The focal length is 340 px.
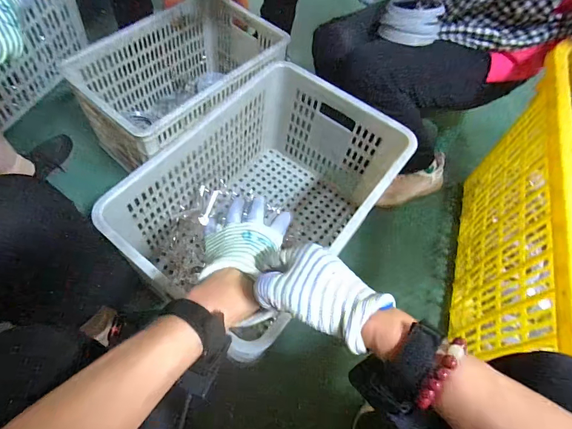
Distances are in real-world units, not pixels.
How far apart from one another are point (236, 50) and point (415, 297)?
790mm

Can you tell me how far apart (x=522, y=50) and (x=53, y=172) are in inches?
42.11

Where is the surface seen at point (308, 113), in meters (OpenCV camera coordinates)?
(0.049, -0.236, 0.803)

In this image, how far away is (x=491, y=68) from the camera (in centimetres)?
74.8

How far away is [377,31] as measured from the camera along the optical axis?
745 mm

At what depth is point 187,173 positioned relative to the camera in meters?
0.68

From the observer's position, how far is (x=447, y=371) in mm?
260

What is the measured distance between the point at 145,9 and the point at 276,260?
91.3cm

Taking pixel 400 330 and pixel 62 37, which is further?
pixel 62 37

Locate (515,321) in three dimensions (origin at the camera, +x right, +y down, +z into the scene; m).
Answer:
(0.359, 0.168, 0.571)

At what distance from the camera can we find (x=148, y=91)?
0.92 m

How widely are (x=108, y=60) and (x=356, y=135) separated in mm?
602

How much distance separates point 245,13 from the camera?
83.8 cm

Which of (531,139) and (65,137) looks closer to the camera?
(531,139)

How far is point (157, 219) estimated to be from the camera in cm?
69.4

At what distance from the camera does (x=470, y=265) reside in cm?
77.6

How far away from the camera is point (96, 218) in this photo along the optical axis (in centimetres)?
51.1

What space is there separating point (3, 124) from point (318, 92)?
2.694 feet

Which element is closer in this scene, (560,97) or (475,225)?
(560,97)

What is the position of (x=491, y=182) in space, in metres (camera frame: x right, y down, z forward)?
(0.459, -0.072, 0.814)

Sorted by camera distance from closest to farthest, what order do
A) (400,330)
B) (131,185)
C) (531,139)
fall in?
(400,330) < (131,185) < (531,139)

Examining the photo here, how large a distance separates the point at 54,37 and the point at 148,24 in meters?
0.31

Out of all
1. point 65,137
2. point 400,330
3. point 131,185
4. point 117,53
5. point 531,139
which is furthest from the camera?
point 65,137
